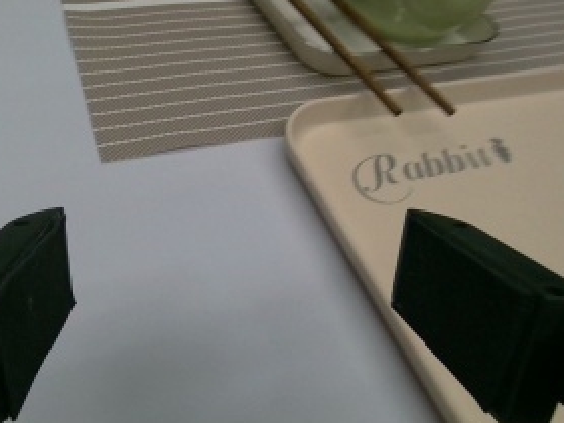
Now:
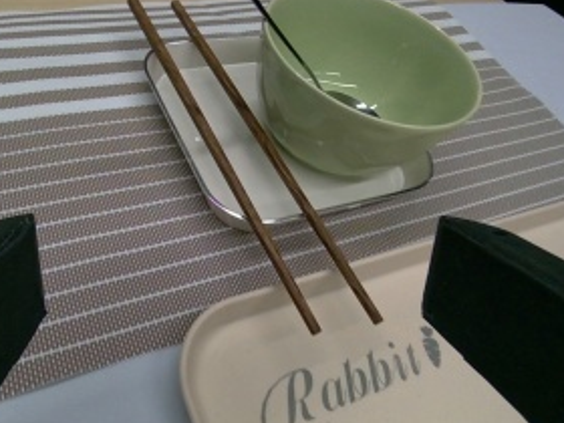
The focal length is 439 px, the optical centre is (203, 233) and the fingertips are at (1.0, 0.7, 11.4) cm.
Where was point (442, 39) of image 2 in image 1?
out of view
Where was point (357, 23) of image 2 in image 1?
out of view
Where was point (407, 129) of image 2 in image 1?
out of view
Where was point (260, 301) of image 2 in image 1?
[347, 108]
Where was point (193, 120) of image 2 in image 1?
out of view
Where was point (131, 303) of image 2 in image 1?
[242, 110]
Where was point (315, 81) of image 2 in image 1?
out of view
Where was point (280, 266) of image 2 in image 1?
[364, 75]
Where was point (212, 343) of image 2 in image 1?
[309, 134]
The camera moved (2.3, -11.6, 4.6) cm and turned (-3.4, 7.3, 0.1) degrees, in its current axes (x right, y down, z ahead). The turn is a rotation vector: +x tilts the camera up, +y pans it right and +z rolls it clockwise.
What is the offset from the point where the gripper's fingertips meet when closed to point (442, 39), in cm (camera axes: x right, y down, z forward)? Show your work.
Same point in image 1: out of view, so can't triangulate
Estimated depth ≈ 25.3 cm
Right of the camera ≈ 13.9 cm
Down from the camera ≈ -11.4 cm
From the fingertips = (right, down, depth) − fingertips = (13.9, -11.4, 25.3) − (1.0, 0.7, 11.4) = (12.9, -12.1, 13.9) cm
Between the fingers? no
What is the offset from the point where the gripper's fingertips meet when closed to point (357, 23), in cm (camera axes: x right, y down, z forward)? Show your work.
Same point in image 1: out of view, so can't triangulate
Estimated depth ≈ 27.2 cm
Right of the camera ≈ 9.6 cm
Down from the camera ≈ -13.2 cm
From the fingertips = (right, down, depth) − fingertips = (9.6, -13.2, 27.2) − (1.0, 0.7, 11.4) = (8.6, -13.9, 15.8) cm
Between the fingers? no
